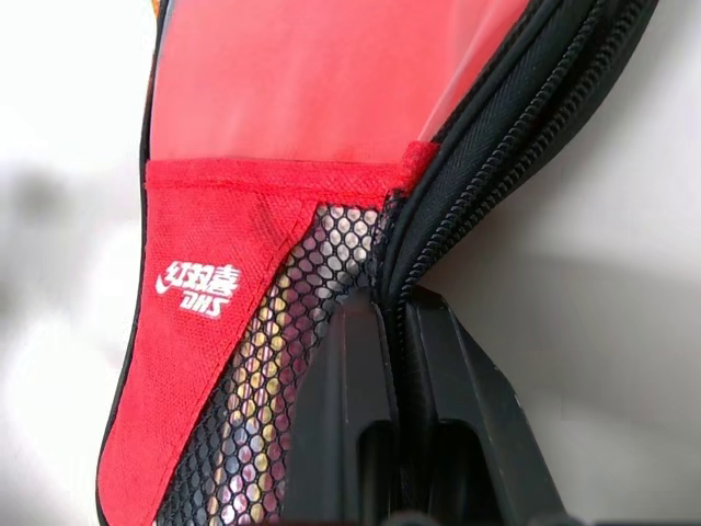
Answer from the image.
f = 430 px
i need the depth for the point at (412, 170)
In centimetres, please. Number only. 8.7
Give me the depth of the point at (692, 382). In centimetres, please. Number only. 8.1
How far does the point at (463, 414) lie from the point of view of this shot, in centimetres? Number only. 6.1
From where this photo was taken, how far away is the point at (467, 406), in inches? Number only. 2.4
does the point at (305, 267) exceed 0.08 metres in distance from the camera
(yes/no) yes
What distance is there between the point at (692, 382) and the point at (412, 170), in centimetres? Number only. 6.7
